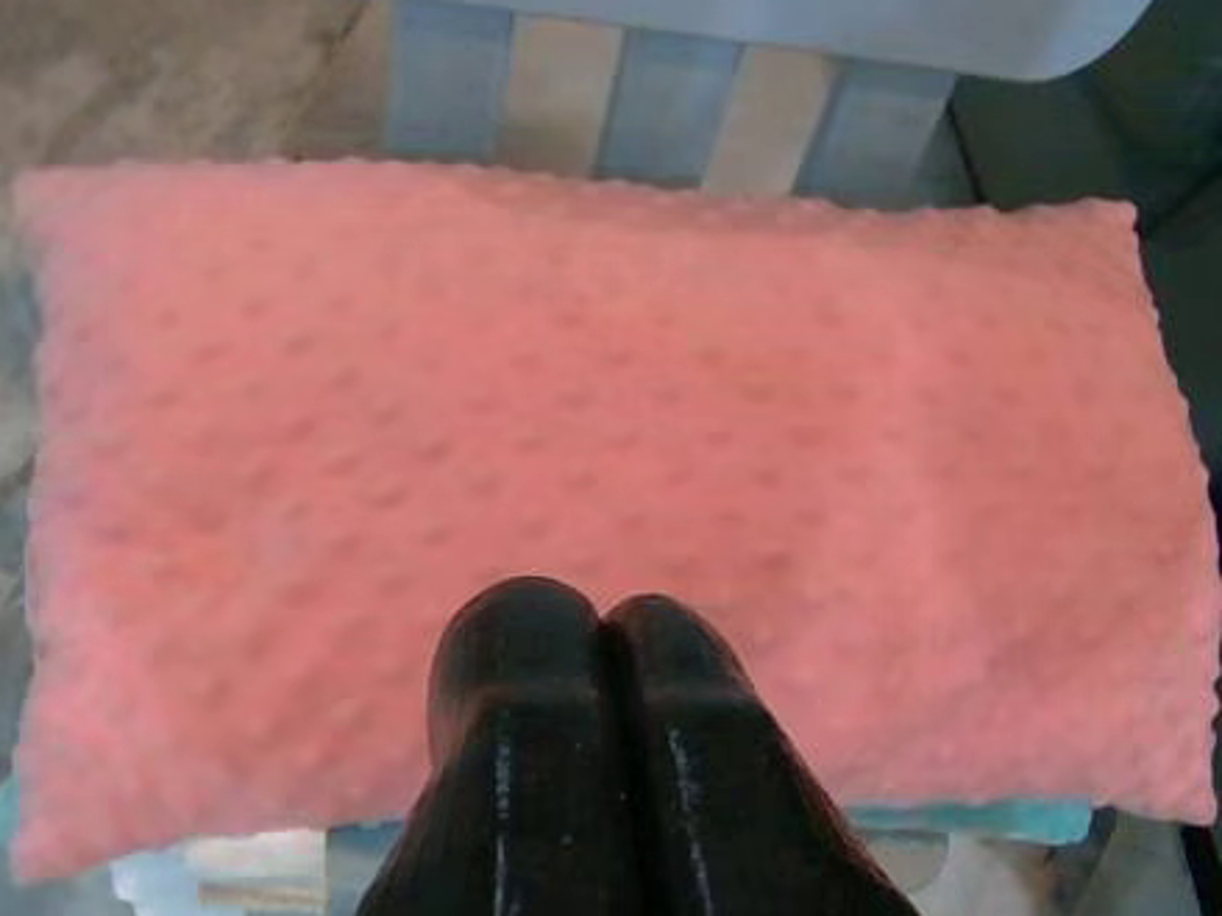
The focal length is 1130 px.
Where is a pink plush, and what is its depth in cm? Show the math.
Position in the image: (346, 396)
Edge pixels: (31, 523), (1202, 483)
Apparent span = √((1202 - 31)² + (523 - 483)²) = 1172 px
True span ≈ 40.4 cm
Distance = focal length · true span / apparent span = 1130 · 40.4 / 1172 = 39.0 cm
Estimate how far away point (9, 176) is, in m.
0.894
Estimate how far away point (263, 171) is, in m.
0.403
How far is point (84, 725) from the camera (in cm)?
34.4
